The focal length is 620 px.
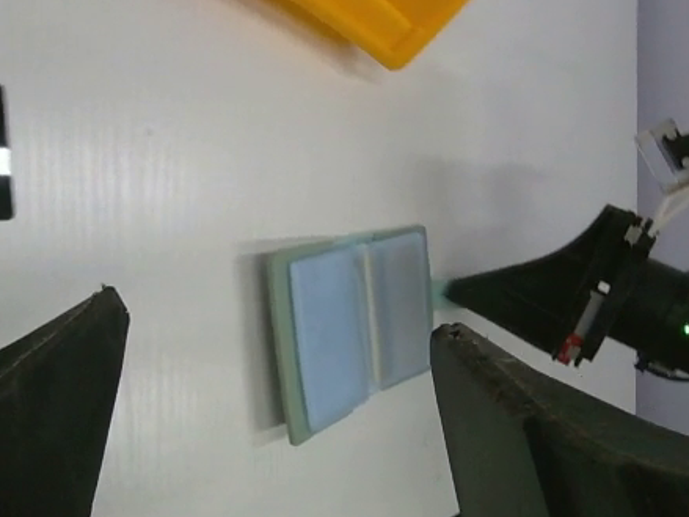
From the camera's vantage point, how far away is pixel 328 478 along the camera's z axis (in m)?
0.373

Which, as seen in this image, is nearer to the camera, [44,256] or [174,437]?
[44,256]

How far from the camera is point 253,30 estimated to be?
328 millimetres

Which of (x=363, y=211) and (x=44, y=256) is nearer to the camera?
(x=44, y=256)

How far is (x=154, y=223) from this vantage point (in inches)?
11.16

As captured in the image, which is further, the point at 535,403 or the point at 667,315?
the point at 667,315

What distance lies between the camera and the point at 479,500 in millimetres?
113

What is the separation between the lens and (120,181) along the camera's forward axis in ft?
0.887

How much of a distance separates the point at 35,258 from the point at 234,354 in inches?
4.51

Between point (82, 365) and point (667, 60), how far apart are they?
846mm

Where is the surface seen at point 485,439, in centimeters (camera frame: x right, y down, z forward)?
(2.5, 3.2, 10.9)

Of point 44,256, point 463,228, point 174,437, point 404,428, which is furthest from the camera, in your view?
point 463,228

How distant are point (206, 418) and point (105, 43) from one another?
0.184 m

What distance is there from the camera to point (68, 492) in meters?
0.112

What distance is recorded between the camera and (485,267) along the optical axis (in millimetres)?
511

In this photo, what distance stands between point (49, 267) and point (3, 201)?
0.032m

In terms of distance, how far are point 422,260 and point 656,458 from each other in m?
0.364

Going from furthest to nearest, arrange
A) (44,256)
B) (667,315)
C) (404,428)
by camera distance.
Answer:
1. (404,428)
2. (667,315)
3. (44,256)

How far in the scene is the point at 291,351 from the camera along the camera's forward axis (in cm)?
32.8

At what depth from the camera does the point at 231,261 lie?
1.040 feet

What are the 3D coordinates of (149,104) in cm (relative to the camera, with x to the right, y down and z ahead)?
(-9.1, -7.2, 28.1)

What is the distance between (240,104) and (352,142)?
89mm

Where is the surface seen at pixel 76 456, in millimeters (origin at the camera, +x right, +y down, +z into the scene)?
(-52, 39, 116)
